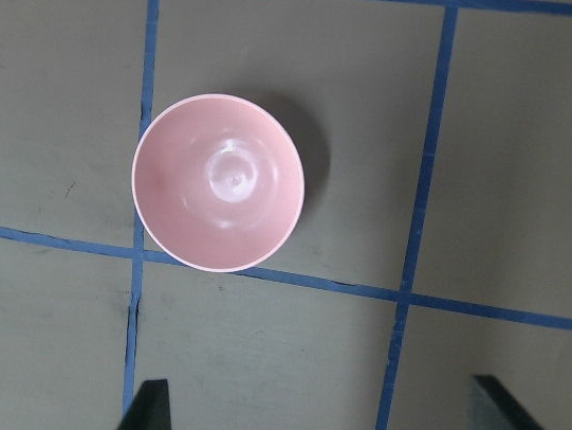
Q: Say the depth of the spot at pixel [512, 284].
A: 40.3cm.
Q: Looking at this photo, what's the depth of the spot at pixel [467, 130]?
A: 38.8cm.
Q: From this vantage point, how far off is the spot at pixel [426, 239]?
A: 40.7cm.
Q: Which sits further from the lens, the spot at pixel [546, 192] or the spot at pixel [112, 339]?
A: The spot at pixel [112, 339].
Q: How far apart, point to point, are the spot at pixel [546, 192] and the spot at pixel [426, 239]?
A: 9.8cm.
